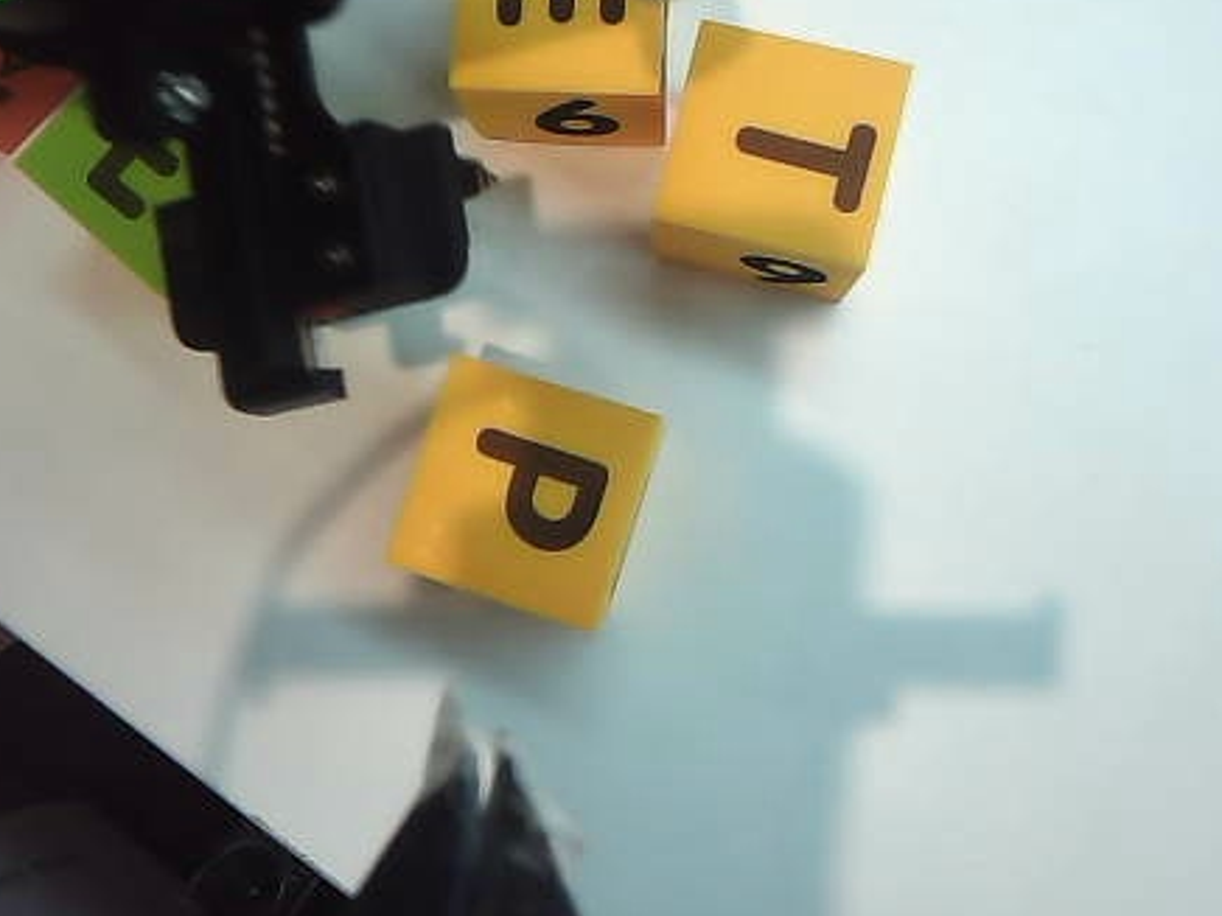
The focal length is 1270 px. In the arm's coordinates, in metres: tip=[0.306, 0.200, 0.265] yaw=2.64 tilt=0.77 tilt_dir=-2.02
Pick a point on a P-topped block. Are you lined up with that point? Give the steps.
P-topped block: pixel (522, 494)
Spot straight below the gripper: (624, 634)
Gap right in the picture: about -0.021 m
Gap up in the picture: about 0.033 m
Picture right, in the arm's axes = (cos(yaw), sin(yaw)) = (cos(2.64), sin(2.64)) = (-0.877, 0.481)
Picture up, in the arm's axes = (-sin(yaw), cos(yaw)) = (-0.481, -0.877)
Move = gap right * picture right + gap up * picture up = -0.021 * (-0.877, 0.481) + 0.033 * (-0.481, -0.877) = (0.003, -0.039) m
Target = tip + move = (0.306, 0.200) + (0.003, -0.039) = (0.309, 0.161) m
Distance to move = sqrt(0.003^2 + (-0.039)^2) = 0.039 m
Lined up (within 0.02 m)? 0.039 >= 0.02, so no
